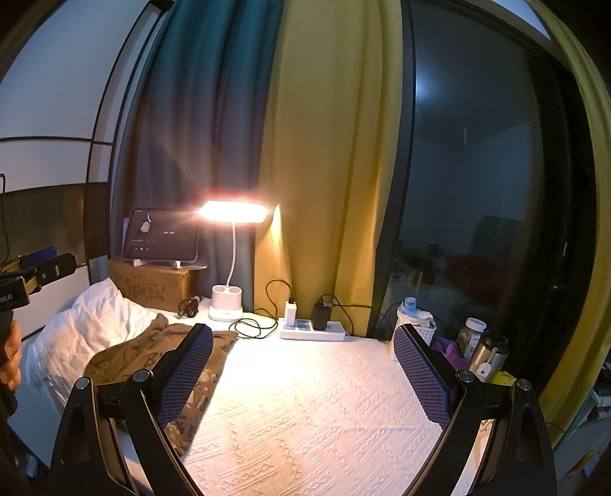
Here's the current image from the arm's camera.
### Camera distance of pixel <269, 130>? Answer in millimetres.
approximately 512 mm

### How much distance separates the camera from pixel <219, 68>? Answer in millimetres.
approximately 459 mm

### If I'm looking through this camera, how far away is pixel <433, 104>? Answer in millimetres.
approximately 513 mm

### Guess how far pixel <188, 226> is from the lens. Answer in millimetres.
approximately 639 mm

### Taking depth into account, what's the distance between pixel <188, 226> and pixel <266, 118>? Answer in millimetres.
approximately 380 mm

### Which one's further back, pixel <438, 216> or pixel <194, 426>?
pixel <438, 216>

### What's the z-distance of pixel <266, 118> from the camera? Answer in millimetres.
approximately 515 mm

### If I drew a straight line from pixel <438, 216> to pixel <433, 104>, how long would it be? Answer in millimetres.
approximately 354 mm

